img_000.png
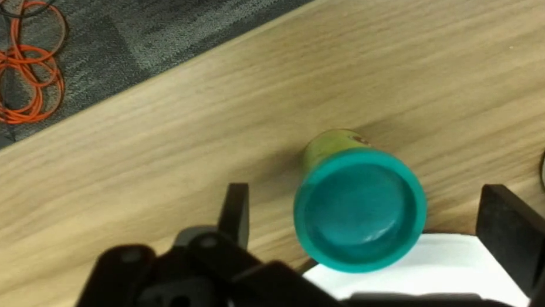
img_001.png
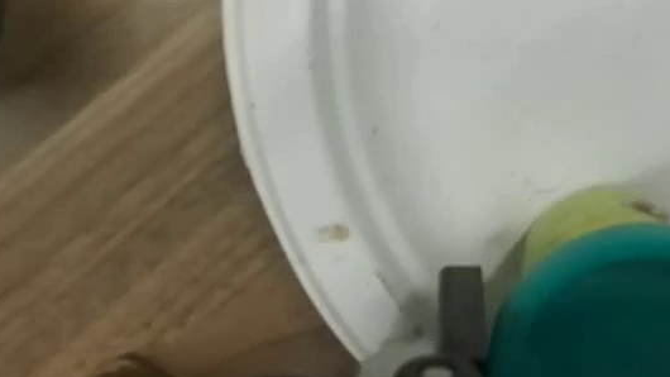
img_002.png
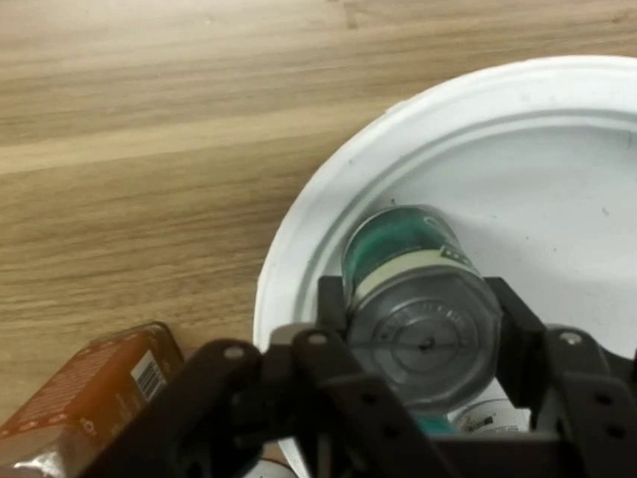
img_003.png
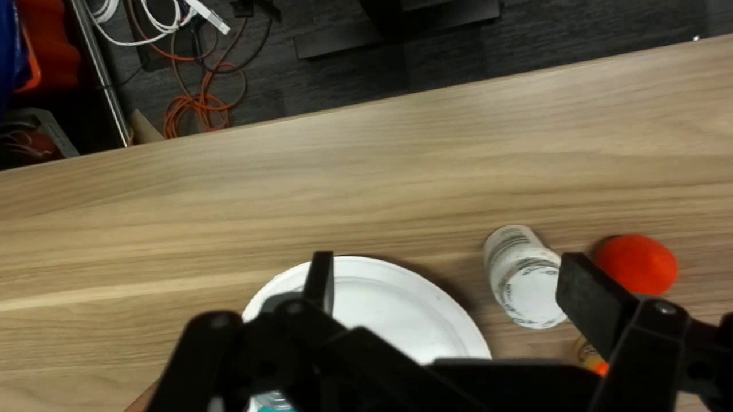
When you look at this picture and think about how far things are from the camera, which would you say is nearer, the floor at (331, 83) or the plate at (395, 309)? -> plate
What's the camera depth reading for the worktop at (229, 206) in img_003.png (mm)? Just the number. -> 349
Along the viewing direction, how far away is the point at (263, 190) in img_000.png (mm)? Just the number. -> 219
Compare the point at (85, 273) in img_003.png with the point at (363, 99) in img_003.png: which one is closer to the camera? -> point at (85, 273) in img_003.png
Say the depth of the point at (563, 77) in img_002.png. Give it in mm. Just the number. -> 170
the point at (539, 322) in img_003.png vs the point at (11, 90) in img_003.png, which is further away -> point at (11, 90) in img_003.png
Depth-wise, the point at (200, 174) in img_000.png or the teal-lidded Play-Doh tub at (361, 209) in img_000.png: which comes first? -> teal-lidded Play-Doh tub at (361, 209) in img_000.png
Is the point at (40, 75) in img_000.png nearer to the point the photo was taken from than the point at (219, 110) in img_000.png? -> no
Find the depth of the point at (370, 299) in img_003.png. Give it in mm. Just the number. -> 342
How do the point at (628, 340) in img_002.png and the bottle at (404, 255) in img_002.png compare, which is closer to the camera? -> bottle at (404, 255) in img_002.png
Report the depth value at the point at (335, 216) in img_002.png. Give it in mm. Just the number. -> 196
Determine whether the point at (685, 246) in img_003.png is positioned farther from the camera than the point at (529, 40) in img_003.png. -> no
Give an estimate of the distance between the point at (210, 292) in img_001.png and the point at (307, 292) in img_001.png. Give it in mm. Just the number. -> 29
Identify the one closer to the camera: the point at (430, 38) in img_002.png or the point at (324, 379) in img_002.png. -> point at (324, 379) in img_002.png
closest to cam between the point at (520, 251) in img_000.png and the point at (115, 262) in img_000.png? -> point at (115, 262) in img_000.png
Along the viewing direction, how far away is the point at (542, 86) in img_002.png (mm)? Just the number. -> 172
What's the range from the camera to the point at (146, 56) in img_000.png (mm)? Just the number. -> 1253
